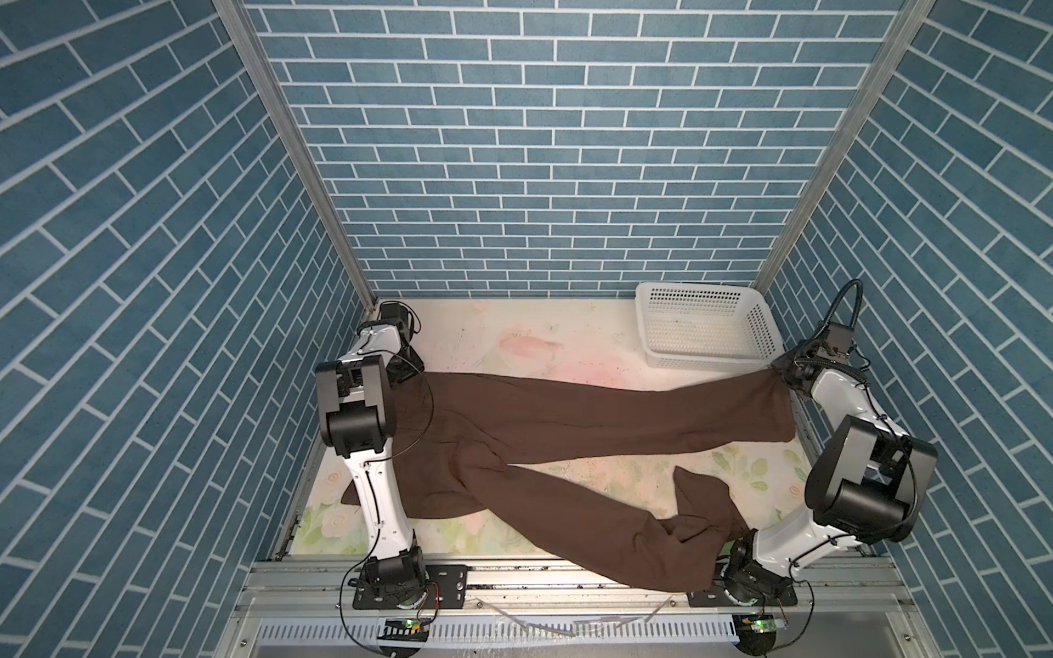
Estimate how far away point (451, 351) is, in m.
1.114
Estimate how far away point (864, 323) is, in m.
0.846
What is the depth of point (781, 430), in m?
0.907
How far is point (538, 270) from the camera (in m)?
1.189
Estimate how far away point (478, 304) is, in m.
1.230
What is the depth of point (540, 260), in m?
1.157
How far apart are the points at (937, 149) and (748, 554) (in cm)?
75.3
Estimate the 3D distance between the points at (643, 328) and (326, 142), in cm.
86.2
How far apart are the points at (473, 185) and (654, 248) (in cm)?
51.8
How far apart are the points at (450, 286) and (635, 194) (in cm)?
60.5
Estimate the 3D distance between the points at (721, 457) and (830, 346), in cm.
34.7
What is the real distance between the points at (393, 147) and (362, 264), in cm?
38.8
